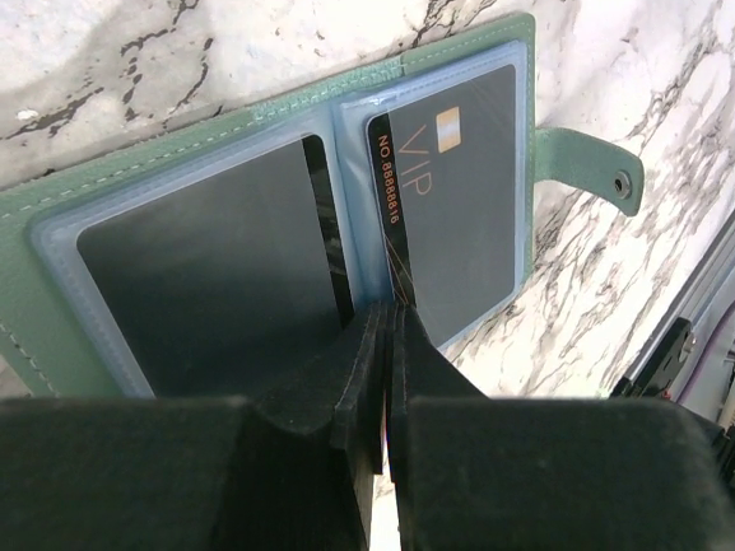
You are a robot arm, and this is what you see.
When pixel columns are numbered from the left, which object has the smaller column index, the dark card seen at column 219, row 276 or the black card seen at column 442, row 150?
Options: the dark card | the black card
the dark card

After exchanging the two side halves of this picture, would the left half contain the part of the sage green card holder seen at column 46, row 346?
Options: no | yes
no

To stop the black card seen at column 442, row 150 from being pushed sideways into the dark card seen at column 219, row 276, which side of the black card seen at column 442, row 150 should a stopper go on, right or left, as the camera sees it?
Options: right | left
left

Suppose the robot wants the sage green card holder seen at column 46, row 346 to leave its view as fast as possible. Should it rotate the camera right or left?
Options: right | left
right

